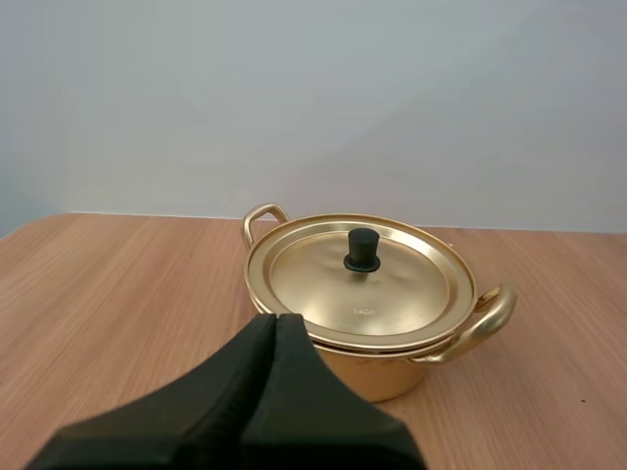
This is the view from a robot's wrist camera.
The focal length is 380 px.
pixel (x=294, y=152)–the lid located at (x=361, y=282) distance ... 10 inches.
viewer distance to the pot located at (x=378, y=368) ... 9 inches.
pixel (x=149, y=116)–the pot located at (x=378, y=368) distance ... 15 inches.
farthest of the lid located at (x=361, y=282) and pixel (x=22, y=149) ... Pixel (x=22, y=149).
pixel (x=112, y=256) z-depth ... 16 inches.
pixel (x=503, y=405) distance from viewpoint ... 11 inches.
